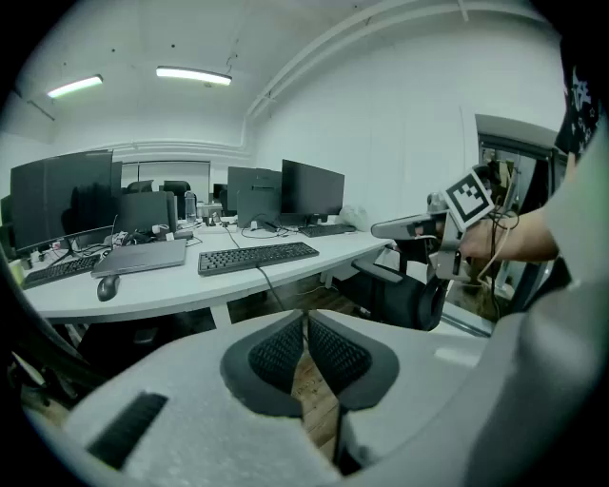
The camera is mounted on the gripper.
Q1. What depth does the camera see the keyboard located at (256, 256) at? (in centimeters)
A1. about 48.4cm

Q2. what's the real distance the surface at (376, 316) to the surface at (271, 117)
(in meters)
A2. about 3.821m

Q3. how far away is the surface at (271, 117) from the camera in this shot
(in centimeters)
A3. about 254.1cm

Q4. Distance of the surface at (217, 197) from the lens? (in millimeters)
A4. about 3111mm

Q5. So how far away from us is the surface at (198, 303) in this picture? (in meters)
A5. about 0.302m

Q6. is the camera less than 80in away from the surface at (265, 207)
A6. yes

